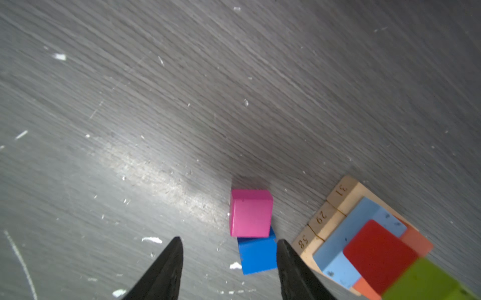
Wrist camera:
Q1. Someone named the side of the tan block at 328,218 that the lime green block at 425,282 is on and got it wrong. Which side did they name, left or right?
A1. left

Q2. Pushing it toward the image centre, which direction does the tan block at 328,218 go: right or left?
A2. left

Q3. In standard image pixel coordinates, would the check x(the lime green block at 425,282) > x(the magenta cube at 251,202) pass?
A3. yes

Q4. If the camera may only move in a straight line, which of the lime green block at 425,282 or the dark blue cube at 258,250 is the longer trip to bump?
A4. the dark blue cube

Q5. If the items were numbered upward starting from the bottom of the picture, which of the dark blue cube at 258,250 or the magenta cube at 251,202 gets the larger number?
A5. the magenta cube

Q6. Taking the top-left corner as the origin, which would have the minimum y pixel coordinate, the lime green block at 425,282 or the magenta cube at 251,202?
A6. the magenta cube

